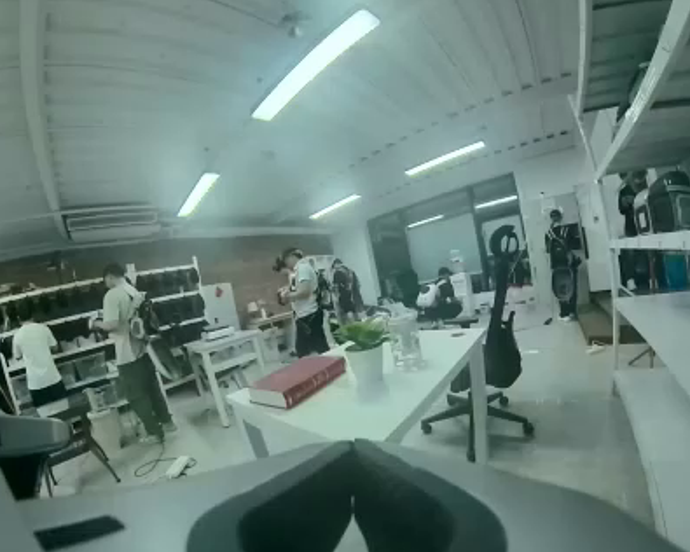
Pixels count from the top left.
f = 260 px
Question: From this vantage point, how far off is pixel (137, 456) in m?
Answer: 1.63 m

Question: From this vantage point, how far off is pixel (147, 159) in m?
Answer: 2.49 m

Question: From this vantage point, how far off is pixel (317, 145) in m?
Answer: 3.32 m

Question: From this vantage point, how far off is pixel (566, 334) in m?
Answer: 2.44 m

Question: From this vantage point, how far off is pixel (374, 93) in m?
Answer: 2.45 m

